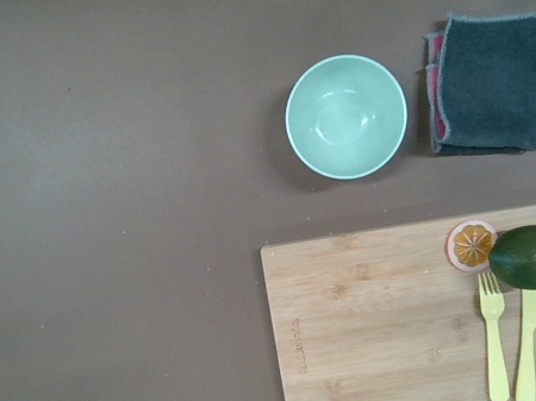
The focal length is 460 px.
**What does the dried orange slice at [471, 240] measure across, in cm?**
About 4.9 centimetres.

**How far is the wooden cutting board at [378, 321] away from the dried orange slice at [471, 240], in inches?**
About 5.3 inches.

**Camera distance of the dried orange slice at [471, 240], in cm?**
About 50.3 centimetres.

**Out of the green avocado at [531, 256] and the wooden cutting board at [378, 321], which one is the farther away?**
The wooden cutting board.

